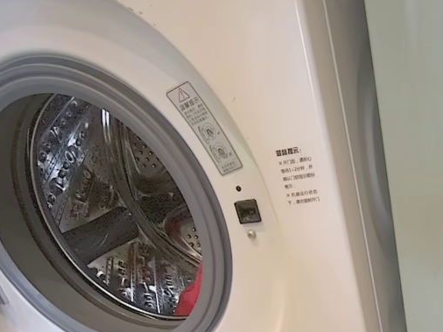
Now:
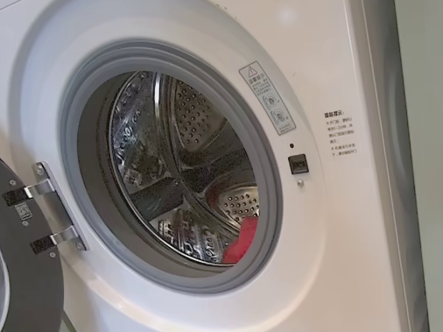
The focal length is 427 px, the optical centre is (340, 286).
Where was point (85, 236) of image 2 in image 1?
[2, 287]
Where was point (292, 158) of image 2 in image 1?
[240, 204]
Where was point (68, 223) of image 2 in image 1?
out of view
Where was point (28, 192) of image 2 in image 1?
out of view
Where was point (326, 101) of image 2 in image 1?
[277, 135]
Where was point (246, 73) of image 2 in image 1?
[176, 96]
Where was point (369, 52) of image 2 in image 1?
[332, 70]
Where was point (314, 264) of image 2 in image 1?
[273, 331]
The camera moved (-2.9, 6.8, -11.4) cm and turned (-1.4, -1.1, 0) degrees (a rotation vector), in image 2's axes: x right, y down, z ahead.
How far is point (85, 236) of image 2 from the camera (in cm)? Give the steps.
Match in image 1: (2, 287)
Lens distortion: too large to triangulate
Depth by eye ≈ 67.1 cm
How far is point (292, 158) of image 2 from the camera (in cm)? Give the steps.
Match in image 1: (240, 204)
Lens distortion: small
With the camera's turn undone = (240, 204) rotated by (1.4, 1.1, 0) degrees = (248, 194)
Shift in x = 248 - 292 = -44 px
Pixels from centre = 248 - 340 = -92 px
Depth = (focal length × move right - pixels from centre × move ahead) / shift = (427 × (-2.9) - (-92) × (-11.4)) / (-44) = (-1238.3 - 1048.8) / (-44) = -2287.1 / (-44) = 52.0 cm
